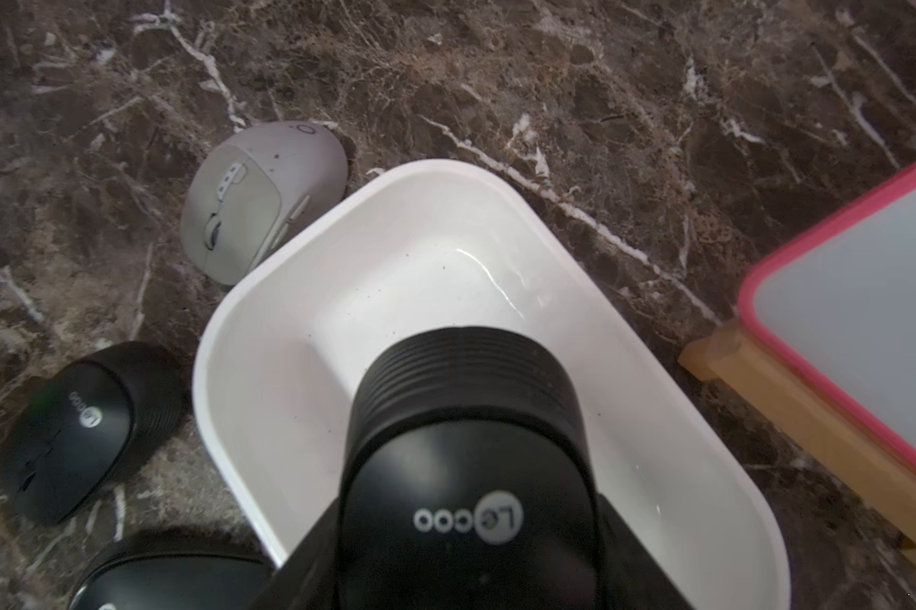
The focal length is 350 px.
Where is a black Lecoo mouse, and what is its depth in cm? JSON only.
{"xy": [469, 464], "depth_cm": 6.7}
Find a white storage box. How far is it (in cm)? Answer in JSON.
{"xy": [255, 383], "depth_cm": 17.5}
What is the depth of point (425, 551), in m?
0.065
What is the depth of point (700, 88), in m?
0.248
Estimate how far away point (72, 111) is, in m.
0.234
